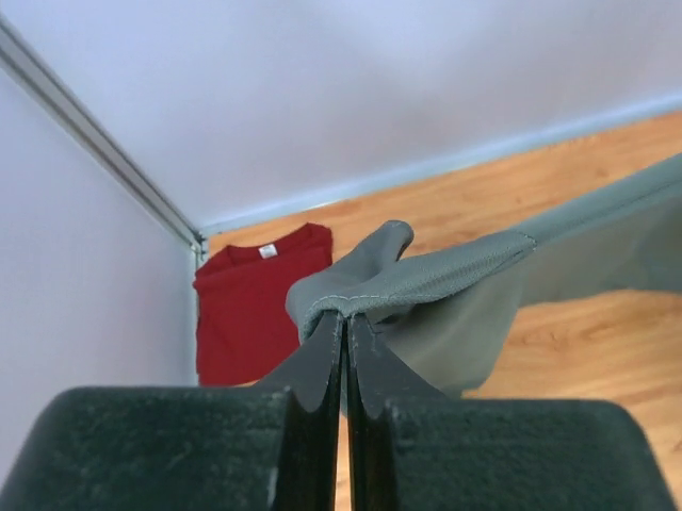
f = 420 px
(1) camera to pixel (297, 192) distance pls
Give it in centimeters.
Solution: Approximately 77.4 cm.
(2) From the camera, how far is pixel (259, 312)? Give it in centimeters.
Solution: Approximately 65.9 cm.
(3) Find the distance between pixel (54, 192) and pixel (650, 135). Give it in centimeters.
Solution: Approximately 92.0 cm.
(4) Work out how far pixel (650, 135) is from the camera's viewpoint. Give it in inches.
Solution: Approximately 28.4 in.
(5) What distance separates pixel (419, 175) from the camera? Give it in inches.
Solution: Approximately 30.2 in.
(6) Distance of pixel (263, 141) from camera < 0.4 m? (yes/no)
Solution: No.
